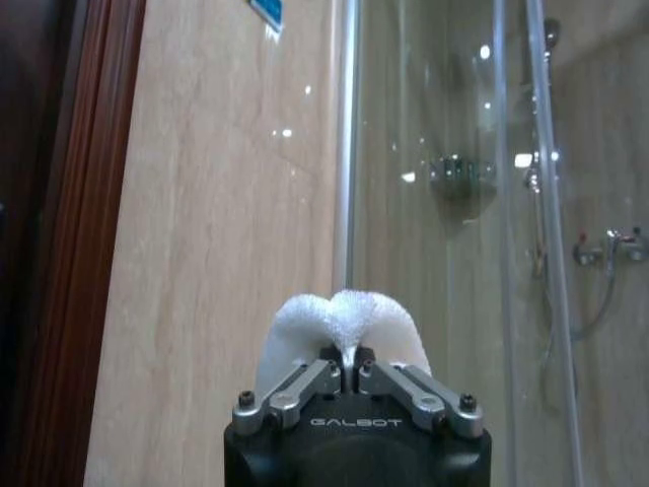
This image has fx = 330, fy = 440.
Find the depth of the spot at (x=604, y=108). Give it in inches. 50.3 inches.
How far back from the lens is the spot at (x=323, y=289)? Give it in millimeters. 805 millimeters.
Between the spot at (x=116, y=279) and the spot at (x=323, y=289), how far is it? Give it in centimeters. 44.9 centimeters.
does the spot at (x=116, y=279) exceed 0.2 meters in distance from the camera Yes.
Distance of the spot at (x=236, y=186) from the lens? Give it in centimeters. 63.6 centimeters.
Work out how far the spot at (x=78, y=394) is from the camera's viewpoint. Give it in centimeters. 41.0 centimeters.
